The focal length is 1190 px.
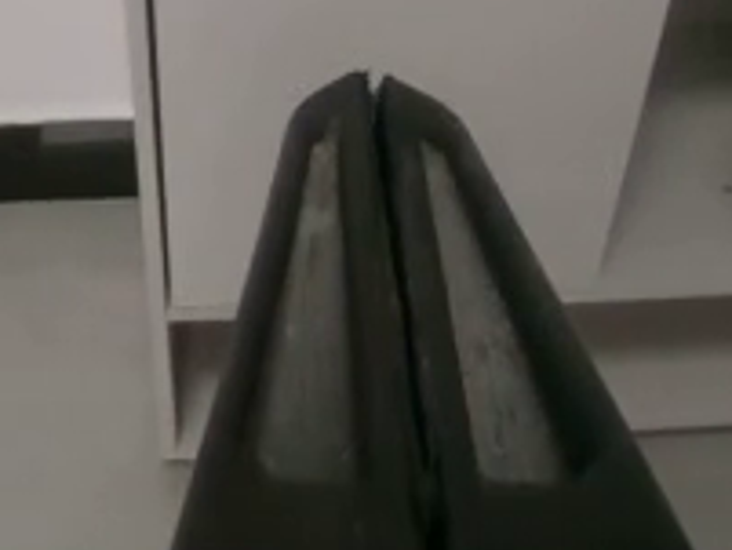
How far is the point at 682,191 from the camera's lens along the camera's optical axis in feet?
2.035

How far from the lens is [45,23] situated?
0.647 m

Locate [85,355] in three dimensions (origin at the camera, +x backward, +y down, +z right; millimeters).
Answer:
(-653, 44, -157)

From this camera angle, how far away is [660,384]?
0.669m

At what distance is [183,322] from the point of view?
0.528 m

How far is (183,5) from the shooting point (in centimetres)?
41.5

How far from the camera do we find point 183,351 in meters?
0.571

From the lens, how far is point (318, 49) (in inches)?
17.25

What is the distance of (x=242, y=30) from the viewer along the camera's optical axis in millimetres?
427

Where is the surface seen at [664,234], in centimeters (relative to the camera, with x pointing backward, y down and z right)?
(-59.8, -2.1, 14.5)

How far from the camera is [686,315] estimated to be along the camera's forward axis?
2.298 feet
